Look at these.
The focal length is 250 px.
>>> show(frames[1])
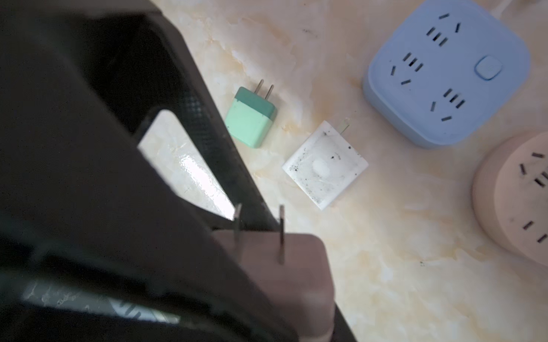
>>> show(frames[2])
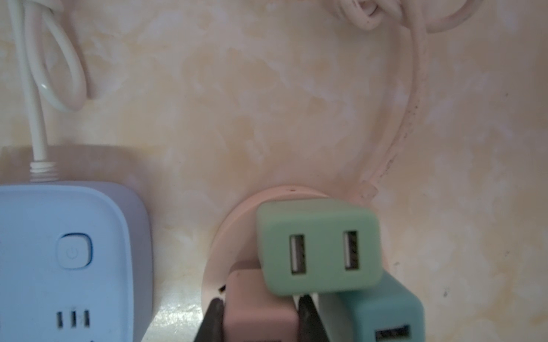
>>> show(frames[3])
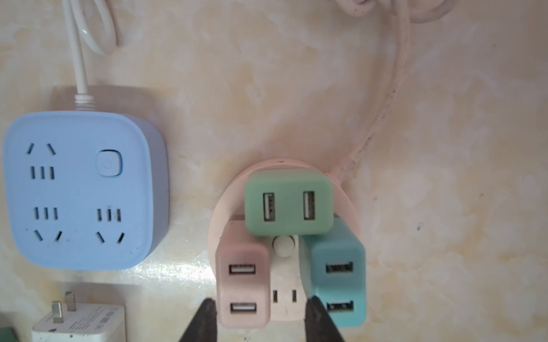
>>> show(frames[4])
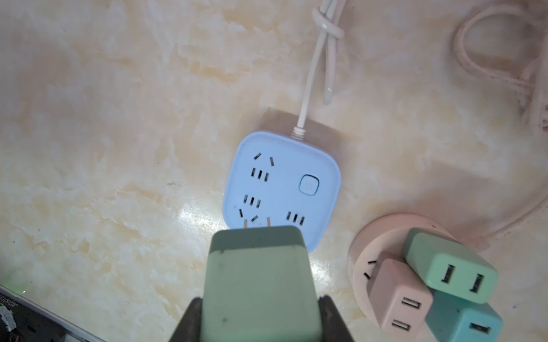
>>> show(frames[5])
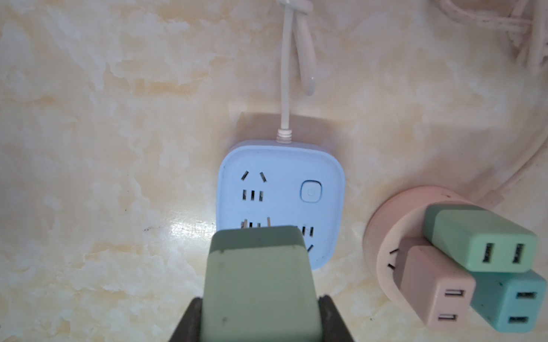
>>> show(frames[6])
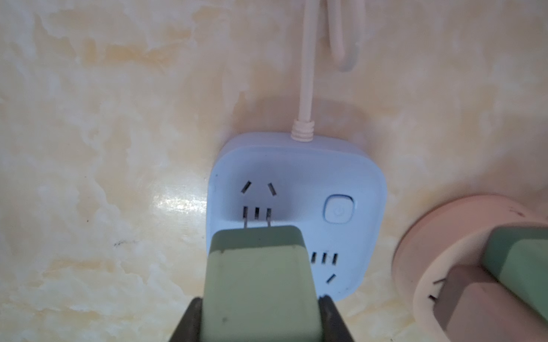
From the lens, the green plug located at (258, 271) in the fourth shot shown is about 9.1 centimeters away.
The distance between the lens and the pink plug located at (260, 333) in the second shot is 7.7 centimeters.
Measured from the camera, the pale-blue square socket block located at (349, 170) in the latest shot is 13.0 centimeters away.
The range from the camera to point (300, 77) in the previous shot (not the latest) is 19.9 centimeters.
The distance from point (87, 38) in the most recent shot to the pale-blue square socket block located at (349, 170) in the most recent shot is 15.3 centimeters.
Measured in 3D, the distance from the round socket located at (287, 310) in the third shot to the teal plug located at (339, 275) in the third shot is 6.6 centimeters.
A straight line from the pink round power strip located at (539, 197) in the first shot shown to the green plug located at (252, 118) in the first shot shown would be 23.4 centimeters long.
